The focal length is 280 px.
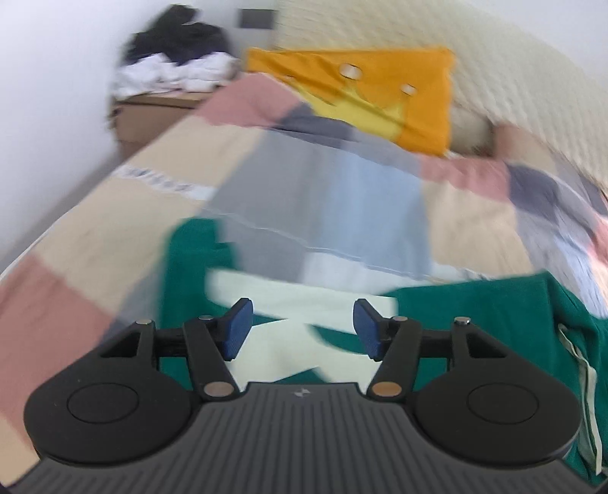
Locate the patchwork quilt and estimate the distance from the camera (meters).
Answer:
[342,205], 0.433 meters

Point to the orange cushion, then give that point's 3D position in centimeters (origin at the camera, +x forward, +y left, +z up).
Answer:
(380, 99), at (66.9, -20.1, 36.6)

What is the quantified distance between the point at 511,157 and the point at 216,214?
0.79m

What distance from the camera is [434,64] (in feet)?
2.08

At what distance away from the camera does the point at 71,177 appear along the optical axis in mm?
735

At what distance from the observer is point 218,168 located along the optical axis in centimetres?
45.2

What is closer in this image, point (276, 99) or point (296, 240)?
point (296, 240)

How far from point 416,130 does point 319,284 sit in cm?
52.9

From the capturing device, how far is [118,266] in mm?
291

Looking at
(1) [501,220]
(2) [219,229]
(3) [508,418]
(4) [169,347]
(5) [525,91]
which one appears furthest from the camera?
(5) [525,91]

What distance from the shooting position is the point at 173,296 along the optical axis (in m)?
0.27

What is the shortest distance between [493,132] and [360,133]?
0.51m

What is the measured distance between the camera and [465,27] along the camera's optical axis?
594 millimetres

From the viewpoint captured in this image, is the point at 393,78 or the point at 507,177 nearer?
the point at 507,177

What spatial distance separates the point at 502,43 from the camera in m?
0.57

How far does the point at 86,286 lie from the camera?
26.0cm

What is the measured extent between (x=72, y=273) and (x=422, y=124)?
78.2 centimetres

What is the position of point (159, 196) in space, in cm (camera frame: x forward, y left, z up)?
(38.3, 21.3, 6.3)

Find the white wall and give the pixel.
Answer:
[49, 95]

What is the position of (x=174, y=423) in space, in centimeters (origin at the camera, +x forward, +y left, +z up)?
(4.6, 2.7, -3.8)
